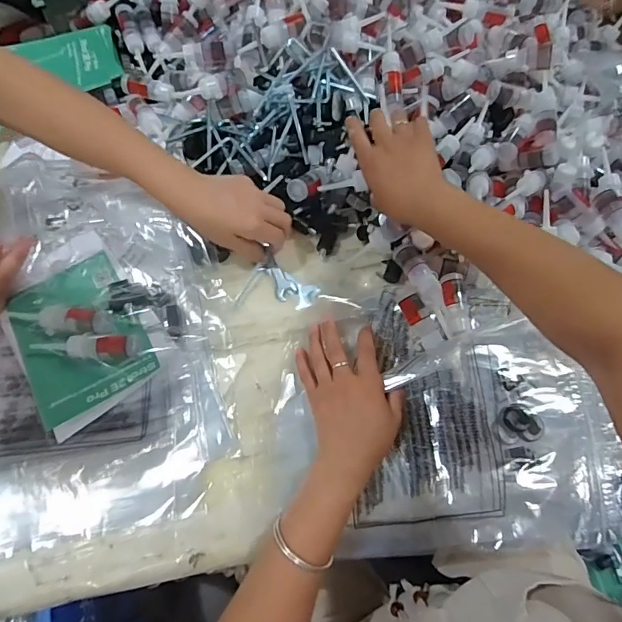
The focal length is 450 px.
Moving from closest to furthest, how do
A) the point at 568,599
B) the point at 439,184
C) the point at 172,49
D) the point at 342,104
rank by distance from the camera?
the point at 568,599, the point at 439,184, the point at 342,104, the point at 172,49

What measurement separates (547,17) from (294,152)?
1.523 feet

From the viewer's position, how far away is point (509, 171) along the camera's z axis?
583mm

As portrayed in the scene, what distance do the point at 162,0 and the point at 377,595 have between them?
878 millimetres

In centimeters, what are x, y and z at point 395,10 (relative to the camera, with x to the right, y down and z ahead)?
(12.1, -41.9, 63.1)

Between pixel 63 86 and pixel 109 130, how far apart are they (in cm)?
5.4

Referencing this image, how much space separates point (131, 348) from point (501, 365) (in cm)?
39.9

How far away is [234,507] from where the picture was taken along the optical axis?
1.443ft

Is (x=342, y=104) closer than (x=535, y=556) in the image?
No

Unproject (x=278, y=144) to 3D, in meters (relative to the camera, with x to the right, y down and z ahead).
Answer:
(-0.040, -0.210, 0.577)

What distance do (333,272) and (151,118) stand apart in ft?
1.09

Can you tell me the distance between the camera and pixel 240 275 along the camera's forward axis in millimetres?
554

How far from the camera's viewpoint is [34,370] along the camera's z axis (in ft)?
1.61

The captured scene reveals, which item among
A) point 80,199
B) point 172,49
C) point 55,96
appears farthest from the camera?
point 172,49

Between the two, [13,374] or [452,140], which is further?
[452,140]

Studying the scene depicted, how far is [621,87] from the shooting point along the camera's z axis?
64.0 centimetres

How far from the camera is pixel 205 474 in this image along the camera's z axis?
44.8 centimetres

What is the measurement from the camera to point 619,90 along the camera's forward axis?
0.64 m

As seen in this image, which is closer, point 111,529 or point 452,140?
point 111,529

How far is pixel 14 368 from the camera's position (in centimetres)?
49.8

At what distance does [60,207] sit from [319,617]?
21.83 inches

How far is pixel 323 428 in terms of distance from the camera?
44.3 cm

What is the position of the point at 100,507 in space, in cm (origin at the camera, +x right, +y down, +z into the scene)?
(-20.0, 19.0, 43.7)
